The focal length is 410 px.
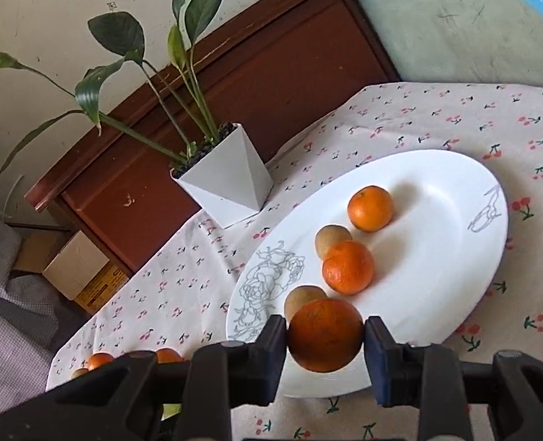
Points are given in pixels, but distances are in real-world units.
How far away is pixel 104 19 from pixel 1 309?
0.446 m

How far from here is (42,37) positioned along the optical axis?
0.735 metres

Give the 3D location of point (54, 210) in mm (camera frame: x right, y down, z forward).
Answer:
(-493, -23, 858)

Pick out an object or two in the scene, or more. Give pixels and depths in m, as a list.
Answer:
- plate (440,276): 0.214 m
- dark orange (325,335): 0.130 m

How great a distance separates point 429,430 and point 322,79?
1.683ft

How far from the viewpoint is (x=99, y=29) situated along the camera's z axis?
1.431 ft

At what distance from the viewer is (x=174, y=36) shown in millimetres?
380

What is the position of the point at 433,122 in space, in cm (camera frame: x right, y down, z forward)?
(14.6, -9.1, 35.7)

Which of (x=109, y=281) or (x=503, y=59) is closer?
(x=503, y=59)

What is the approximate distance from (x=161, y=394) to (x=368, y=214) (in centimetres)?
21.2

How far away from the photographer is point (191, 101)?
0.483m

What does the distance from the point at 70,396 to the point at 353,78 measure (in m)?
0.534

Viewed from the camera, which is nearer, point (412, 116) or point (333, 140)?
point (412, 116)

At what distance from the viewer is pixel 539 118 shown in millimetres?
257

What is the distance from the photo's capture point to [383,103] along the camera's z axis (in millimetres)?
467

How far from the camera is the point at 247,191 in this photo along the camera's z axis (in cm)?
44.2

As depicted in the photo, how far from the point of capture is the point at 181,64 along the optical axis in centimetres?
39.9

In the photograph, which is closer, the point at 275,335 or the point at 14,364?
the point at 275,335
